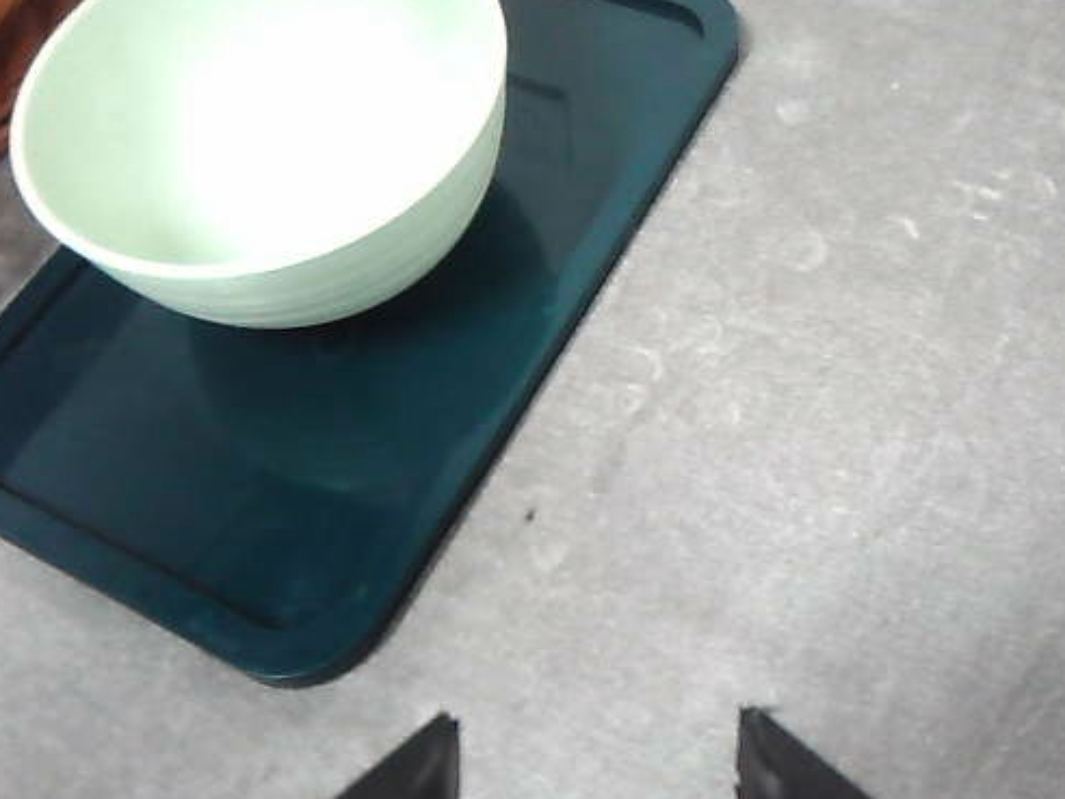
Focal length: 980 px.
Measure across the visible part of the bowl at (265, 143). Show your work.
Physical size ≈ 12.0 cm
Opposite edges: (9, 160), (496, 160)
Size in the image = 496 - 9 = 487 px
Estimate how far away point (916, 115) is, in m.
0.315
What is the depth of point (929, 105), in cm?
31.7
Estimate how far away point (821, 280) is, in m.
0.292
